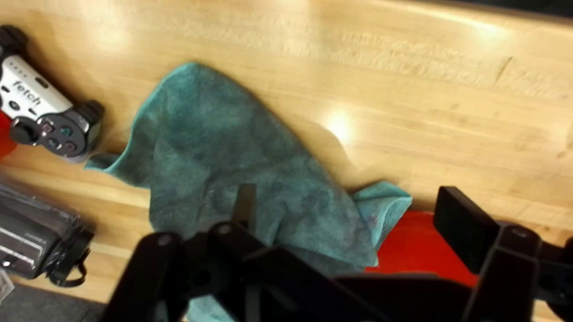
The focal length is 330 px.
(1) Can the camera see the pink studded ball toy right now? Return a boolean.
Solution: False
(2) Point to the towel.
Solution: (233, 147)
